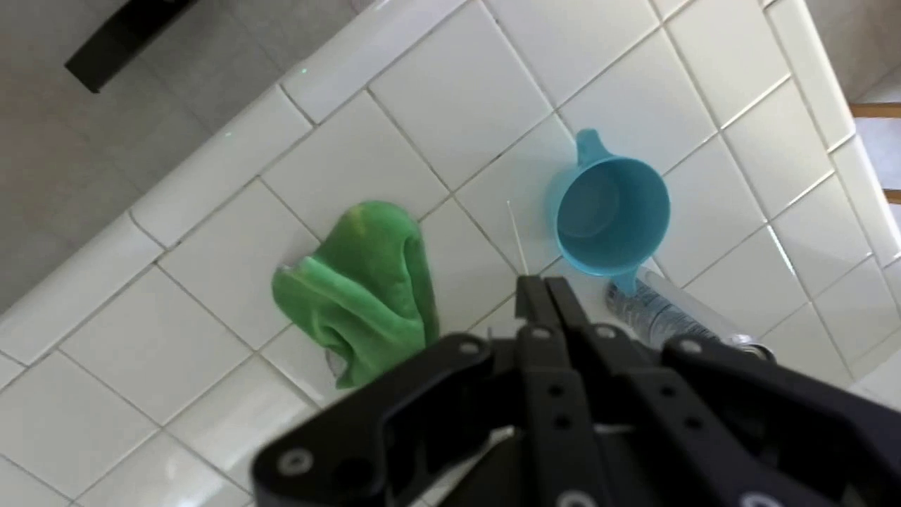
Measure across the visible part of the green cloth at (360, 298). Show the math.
True span ≈ 12.4 cm
Edges: (310, 336), (423, 252)
Apparent span = √((423 - 310)² + (336 - 252)²) = 141 px
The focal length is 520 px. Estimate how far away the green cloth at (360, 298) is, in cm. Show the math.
Distance = focal length × true span / apparent span = 520 × 12.4 / 141 = 45.7 cm
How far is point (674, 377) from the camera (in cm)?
10.2
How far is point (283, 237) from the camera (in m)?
0.430
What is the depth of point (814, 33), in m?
0.450
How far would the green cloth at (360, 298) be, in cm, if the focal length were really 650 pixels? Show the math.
Distance = focal length × true span / apparent span = 650 × 12.4 / 141 = 57.2 cm
